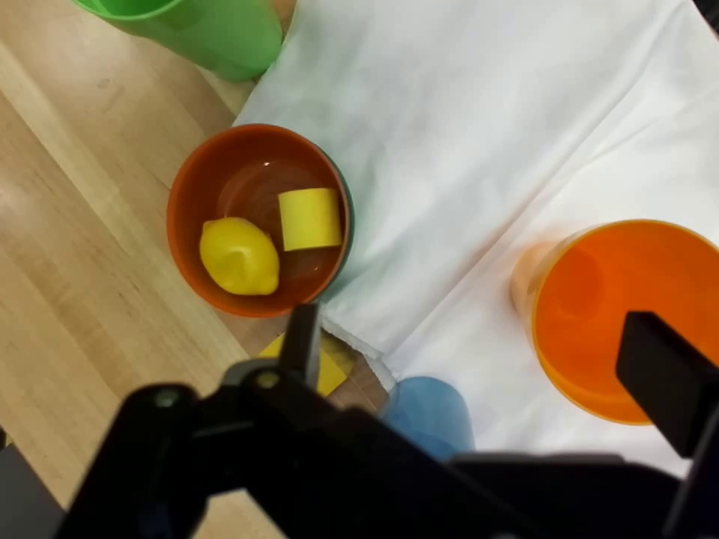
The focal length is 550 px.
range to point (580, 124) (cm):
36.0
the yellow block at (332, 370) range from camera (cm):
35.5
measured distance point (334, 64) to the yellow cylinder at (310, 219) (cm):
12.4
